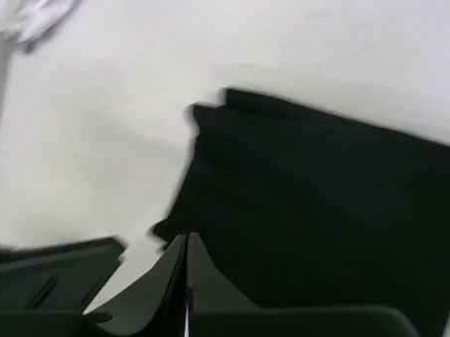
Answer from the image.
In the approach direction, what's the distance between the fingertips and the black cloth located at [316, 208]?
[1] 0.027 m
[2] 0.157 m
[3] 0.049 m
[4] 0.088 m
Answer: [4] 0.088 m
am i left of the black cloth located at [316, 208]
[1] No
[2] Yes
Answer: [2] Yes
